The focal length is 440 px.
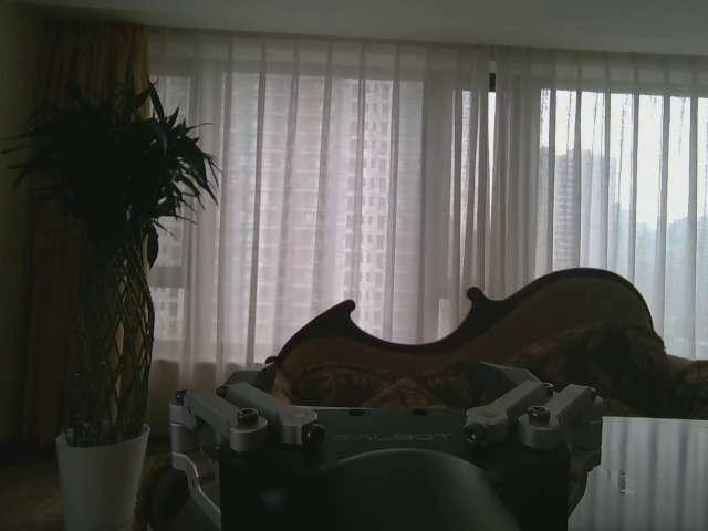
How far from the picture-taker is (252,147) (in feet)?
7.986

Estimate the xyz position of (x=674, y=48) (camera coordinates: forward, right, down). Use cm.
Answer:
(227.2, 168.6, -117.2)

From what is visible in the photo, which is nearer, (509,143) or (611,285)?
(611,285)

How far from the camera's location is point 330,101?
244.7 centimetres

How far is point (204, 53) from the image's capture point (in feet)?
7.981

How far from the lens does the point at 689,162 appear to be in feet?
8.237

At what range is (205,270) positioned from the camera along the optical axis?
243.3 centimetres

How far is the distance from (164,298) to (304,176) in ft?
3.422

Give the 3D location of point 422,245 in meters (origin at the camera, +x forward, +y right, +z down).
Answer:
(2.455, 0.381, -0.144)

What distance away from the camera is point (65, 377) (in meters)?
2.229

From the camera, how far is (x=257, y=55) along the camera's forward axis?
2435mm

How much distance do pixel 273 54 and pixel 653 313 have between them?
8.603ft

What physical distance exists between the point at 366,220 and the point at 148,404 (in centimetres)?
158.7

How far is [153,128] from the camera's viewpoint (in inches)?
60.50

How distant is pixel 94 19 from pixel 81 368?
1.816 m

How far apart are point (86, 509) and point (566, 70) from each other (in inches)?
124.20

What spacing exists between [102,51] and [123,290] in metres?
1.396

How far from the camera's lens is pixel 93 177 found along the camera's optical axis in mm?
1599

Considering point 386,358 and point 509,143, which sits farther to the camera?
point 509,143

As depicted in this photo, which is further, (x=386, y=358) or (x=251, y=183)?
(x=251, y=183)

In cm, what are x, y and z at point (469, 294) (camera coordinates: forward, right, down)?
(190.2, 50.3, 10.6)
